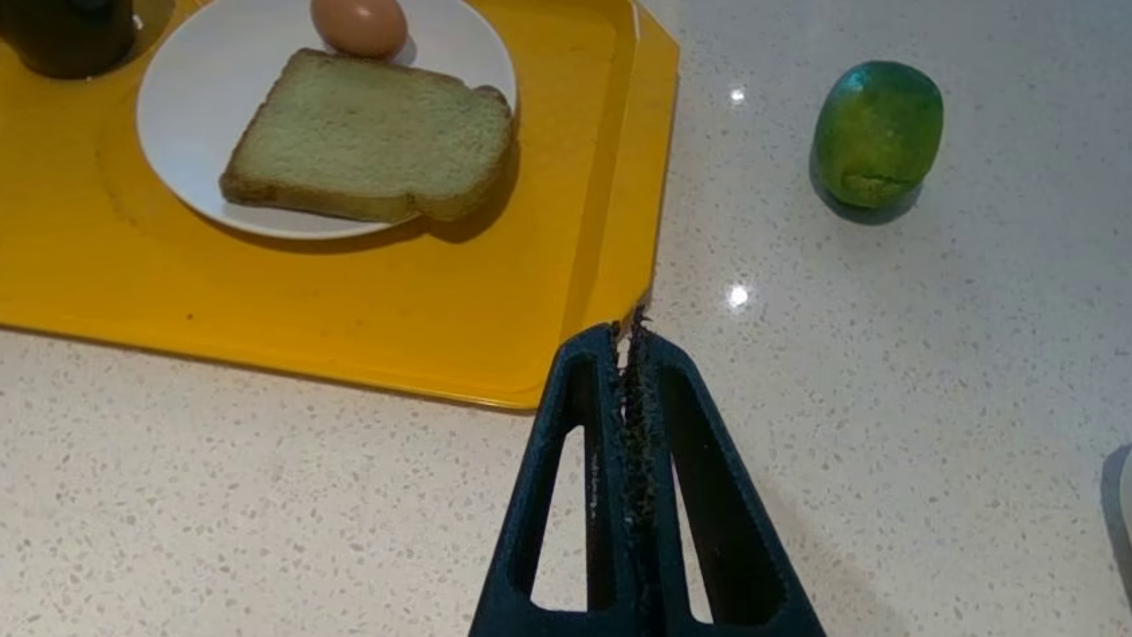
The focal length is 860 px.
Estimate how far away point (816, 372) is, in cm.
41.7
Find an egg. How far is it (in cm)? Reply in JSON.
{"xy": [356, 10], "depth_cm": 46.7}
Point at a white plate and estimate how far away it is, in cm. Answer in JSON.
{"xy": [225, 52], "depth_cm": 48.4}
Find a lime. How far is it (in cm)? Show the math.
Location: (881, 117)
Opposite edges: (863, 207), (892, 61)
Size in pixels = √((892 − 863)² + (207 − 61)²) = 149 px
True size ≈ 7.4 cm
Depth = focal length × true size / size in pixels = 860 × 7.4 / 149 = 42.7 cm
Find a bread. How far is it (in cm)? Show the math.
Location: (374, 144)
Opposite edges: (249, 123), (507, 158)
Size in pixels = √((507 − 249)² + (158 − 123)²) = 260 px
True size ≈ 13.8 cm
Depth = focal length × true size / size in pixels = 860 × 13.8 / 260 = 45.6 cm
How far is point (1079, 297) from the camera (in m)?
0.448
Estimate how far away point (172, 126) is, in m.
0.457
